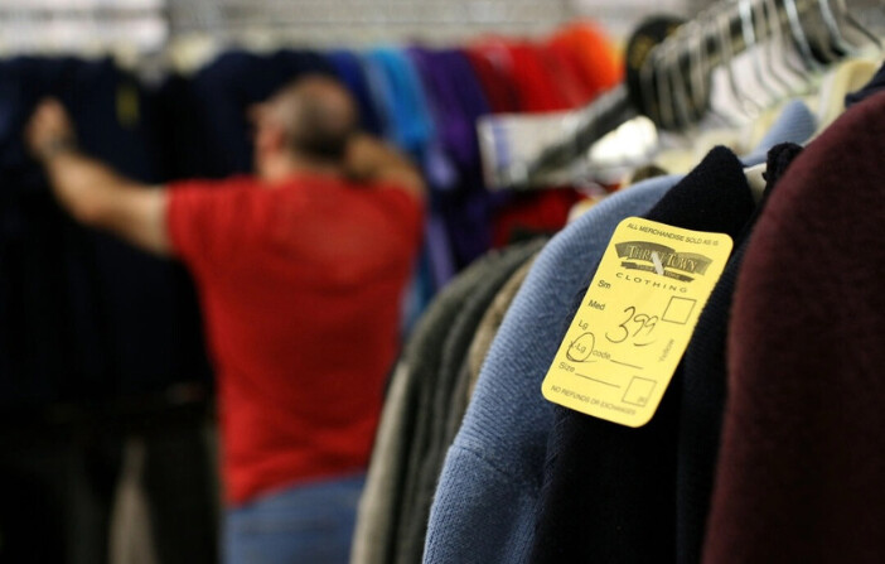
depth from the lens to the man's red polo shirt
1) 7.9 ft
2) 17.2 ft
1)
